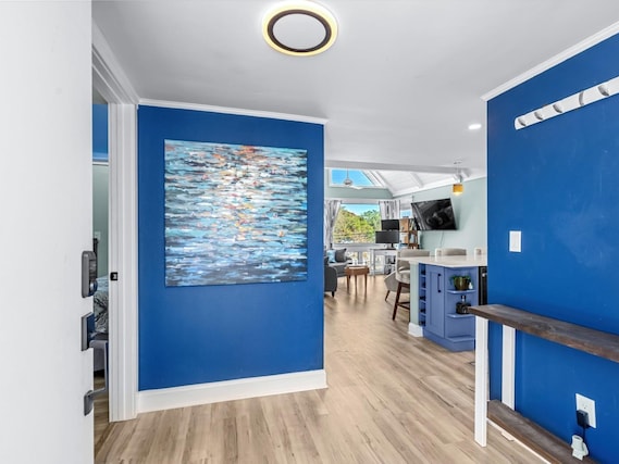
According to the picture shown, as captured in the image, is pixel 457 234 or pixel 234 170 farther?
pixel 457 234

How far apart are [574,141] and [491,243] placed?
0.83m

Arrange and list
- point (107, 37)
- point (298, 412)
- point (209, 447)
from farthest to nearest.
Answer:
point (298, 412) > point (209, 447) > point (107, 37)

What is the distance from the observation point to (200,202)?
97.4 inches

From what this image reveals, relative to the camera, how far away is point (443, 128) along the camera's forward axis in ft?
10.5

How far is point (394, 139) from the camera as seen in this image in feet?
11.8

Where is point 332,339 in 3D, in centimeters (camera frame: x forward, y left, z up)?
(393, -28, -131)

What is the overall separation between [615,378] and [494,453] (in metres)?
0.79

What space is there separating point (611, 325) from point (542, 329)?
1.07 feet

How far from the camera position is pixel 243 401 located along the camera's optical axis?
2.50 metres

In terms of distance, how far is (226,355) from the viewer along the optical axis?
2.53 meters

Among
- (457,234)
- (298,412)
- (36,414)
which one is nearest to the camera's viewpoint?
(36,414)

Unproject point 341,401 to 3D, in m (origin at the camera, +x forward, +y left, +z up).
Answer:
(2.48, -0.24, -1.30)

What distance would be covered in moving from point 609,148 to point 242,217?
7.40 ft

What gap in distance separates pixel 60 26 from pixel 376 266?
30.9ft

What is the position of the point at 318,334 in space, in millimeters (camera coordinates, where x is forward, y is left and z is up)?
(2740, -75, -864)

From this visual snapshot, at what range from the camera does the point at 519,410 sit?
205 centimetres

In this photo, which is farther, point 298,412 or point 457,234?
point 457,234

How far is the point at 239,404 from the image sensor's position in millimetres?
2454

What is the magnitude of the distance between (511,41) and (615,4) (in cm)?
39

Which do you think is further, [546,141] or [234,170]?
[234,170]

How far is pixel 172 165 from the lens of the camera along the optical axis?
243 cm

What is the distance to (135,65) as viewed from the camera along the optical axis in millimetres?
1919
